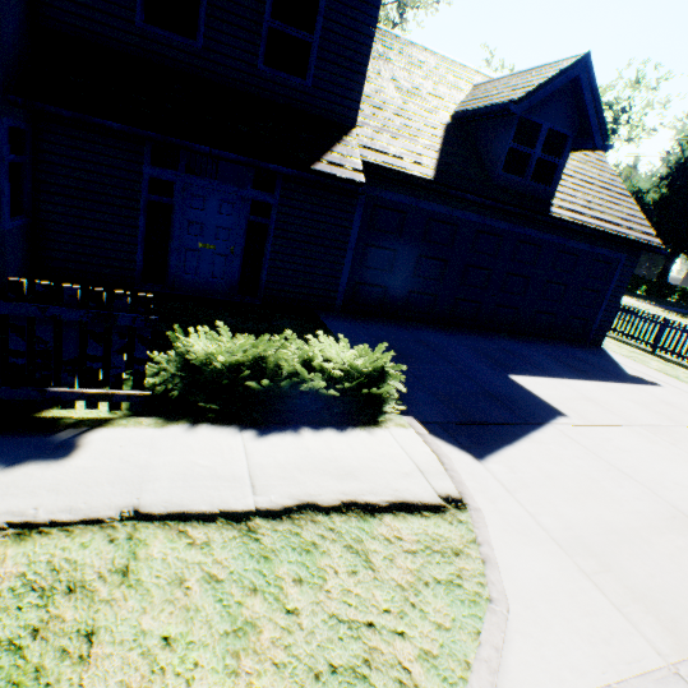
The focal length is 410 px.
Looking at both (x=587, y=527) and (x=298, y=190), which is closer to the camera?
(x=587, y=527)

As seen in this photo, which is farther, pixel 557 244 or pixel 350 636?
pixel 557 244

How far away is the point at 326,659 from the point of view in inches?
92.5

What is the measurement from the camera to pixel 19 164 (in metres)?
7.04

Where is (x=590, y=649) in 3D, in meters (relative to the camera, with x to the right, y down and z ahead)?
(1.71, 2.11, 2.83)

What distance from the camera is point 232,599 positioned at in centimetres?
257

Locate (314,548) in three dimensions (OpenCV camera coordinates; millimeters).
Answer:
(-210, 1497, 3056)

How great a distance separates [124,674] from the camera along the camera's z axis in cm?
210

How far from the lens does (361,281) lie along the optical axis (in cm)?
987

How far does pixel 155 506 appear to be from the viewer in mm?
3126

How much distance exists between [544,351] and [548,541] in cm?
815

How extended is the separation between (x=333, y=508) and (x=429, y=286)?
795 centimetres

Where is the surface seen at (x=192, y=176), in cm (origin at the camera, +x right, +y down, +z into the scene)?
(-292, -324, 791)

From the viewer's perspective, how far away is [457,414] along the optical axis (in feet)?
19.6

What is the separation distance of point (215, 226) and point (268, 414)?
5.20m

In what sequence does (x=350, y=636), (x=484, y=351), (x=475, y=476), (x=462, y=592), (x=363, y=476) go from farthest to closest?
(x=484, y=351) → (x=475, y=476) → (x=363, y=476) → (x=462, y=592) → (x=350, y=636)

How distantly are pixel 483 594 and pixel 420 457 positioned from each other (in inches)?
64.3

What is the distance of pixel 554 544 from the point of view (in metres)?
3.71

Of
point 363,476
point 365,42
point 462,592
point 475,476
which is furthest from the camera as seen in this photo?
point 365,42

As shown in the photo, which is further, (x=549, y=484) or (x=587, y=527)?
(x=549, y=484)

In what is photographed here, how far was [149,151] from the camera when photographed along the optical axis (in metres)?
7.51

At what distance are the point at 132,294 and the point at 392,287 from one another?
18.9 feet

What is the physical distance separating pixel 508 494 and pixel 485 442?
1.09m
